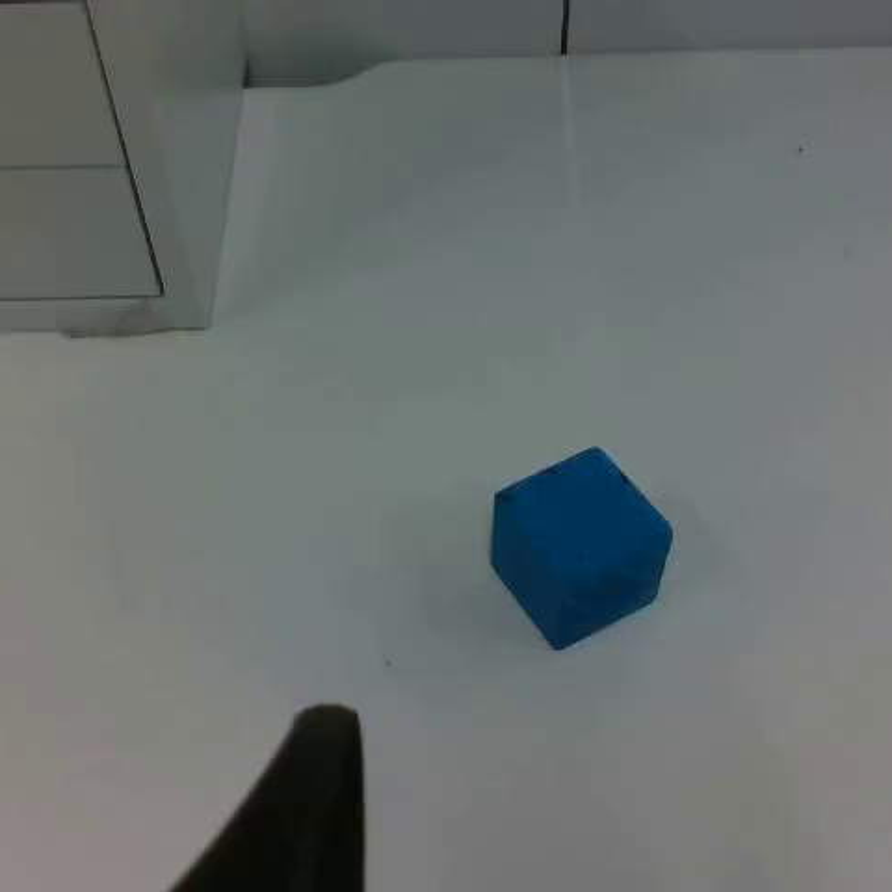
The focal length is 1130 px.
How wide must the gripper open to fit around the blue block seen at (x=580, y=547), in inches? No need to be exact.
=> 3 inches
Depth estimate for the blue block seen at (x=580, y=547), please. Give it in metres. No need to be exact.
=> 0.41 metres
